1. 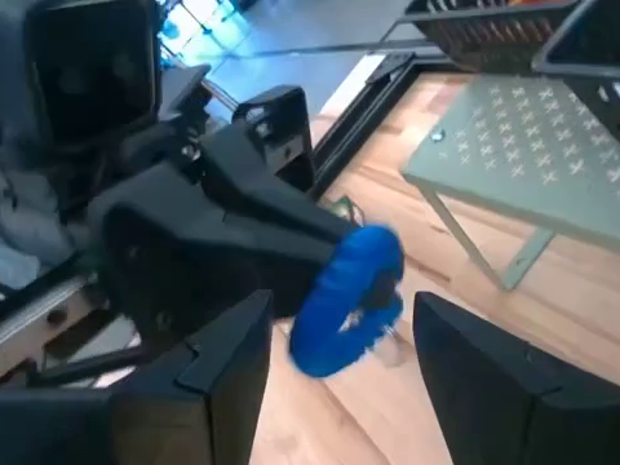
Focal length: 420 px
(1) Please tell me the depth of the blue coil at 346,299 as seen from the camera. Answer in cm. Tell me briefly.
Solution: 11.0 centimeters from the camera.
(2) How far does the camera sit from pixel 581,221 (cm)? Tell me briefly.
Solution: Around 16.1 centimeters.
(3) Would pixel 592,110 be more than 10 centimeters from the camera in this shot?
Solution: Yes.
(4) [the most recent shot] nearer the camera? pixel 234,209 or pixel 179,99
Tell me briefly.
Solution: Closer: pixel 234,209
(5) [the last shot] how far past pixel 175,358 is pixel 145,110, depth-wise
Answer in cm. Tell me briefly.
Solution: Close to 8.8 centimeters.
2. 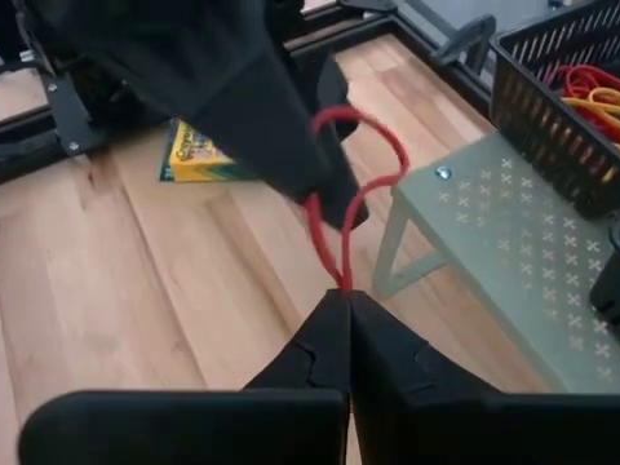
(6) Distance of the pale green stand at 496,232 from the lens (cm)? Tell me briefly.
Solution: Roughly 22.0 centimeters from the viewpoint.
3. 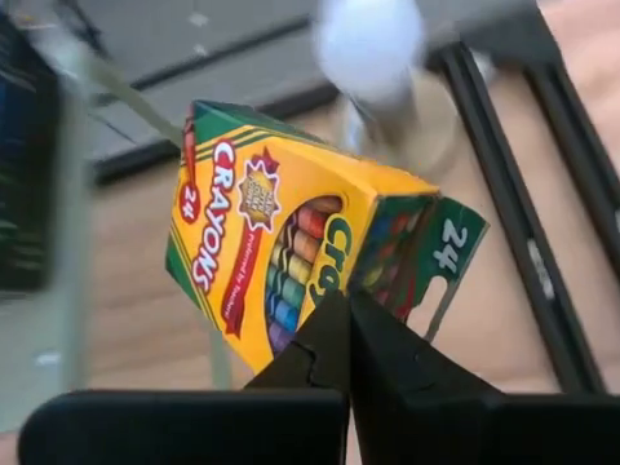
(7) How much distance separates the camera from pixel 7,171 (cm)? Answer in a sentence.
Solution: Pixel 7,171 sits about 19.4 centimeters away.
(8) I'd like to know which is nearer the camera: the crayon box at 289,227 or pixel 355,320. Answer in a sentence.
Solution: Pixel 355,320 is the nearer one.
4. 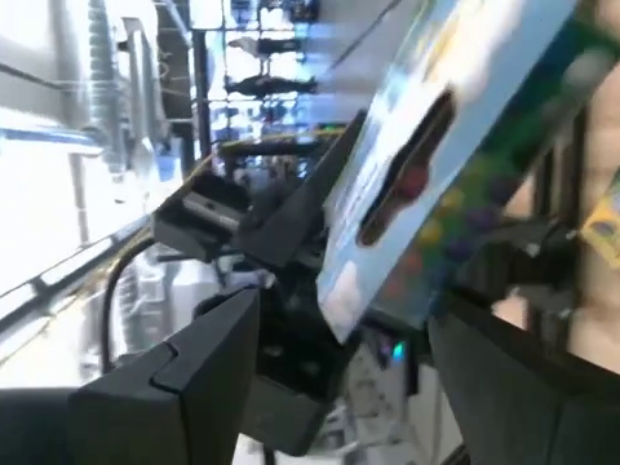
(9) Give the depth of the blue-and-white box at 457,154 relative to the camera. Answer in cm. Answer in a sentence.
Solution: Its depth is about 8.9 centimeters.
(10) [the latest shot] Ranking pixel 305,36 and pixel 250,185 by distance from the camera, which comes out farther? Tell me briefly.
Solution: Probably pixel 305,36.
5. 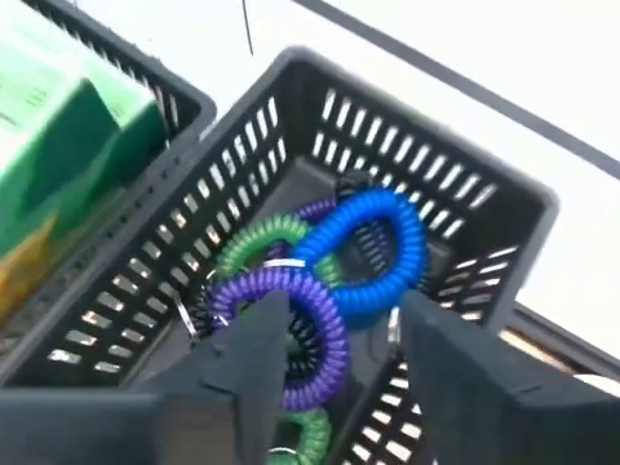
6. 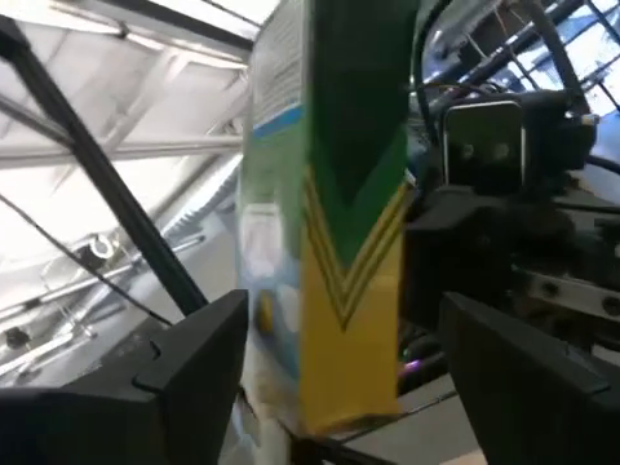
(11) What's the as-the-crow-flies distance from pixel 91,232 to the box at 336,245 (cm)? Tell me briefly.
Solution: 436.2 centimeters or so.
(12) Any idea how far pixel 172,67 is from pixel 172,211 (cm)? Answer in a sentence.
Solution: The distance is about 163.7 centimeters.
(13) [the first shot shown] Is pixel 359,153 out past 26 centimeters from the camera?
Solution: Yes.
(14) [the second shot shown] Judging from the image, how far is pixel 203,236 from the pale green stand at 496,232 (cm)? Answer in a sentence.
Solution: They're about 27.2 centimeters apart.
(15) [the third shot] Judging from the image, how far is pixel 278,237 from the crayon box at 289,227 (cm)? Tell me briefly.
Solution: Around 0.5 centimeters, point to point.
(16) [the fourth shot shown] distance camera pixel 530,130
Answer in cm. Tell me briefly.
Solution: Approximately 8.4 centimeters.
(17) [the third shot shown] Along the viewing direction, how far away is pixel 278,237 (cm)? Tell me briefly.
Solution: Roughly 12.2 centimeters.
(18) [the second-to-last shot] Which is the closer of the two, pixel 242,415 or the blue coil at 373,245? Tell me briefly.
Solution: Going with pixel 242,415.
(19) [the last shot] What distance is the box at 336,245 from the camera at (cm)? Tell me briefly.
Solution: About 9.3 centimeters from the camera.
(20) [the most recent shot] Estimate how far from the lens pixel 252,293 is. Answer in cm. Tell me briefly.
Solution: About 11.3 centimeters.
